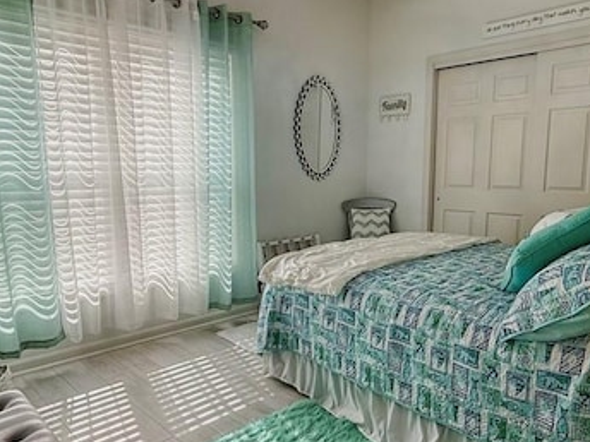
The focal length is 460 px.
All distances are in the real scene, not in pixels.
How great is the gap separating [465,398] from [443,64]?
313 centimetres

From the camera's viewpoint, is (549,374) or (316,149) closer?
(549,374)

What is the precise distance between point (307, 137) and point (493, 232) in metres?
1.78

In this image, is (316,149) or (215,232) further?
(316,149)

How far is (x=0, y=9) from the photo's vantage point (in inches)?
97.7

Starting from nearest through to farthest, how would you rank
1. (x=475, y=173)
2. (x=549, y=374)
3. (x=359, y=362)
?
(x=549, y=374) < (x=359, y=362) < (x=475, y=173)

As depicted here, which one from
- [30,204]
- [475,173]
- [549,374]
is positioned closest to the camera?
[549,374]

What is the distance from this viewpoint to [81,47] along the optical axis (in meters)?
2.76

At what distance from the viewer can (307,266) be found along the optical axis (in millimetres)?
2399

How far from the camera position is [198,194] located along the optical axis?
3.28m

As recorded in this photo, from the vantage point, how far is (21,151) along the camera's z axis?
2.55 m

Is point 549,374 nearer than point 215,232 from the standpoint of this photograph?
Yes

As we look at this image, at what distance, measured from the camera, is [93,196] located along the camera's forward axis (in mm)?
2853

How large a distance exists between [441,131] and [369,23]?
4.36 ft

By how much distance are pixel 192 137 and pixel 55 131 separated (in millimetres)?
849

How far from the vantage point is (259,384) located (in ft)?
8.39

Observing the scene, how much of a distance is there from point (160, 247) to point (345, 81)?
2381mm

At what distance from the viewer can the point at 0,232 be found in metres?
2.52

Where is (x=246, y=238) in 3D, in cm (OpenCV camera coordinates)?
(-37, 15, 356)

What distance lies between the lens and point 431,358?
68.7 inches

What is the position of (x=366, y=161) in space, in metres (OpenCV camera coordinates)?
(0.74, -0.59, 4.64)

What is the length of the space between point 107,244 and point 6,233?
545mm

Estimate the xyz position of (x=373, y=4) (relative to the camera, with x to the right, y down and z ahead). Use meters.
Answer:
(0.77, -2.07, 4.47)
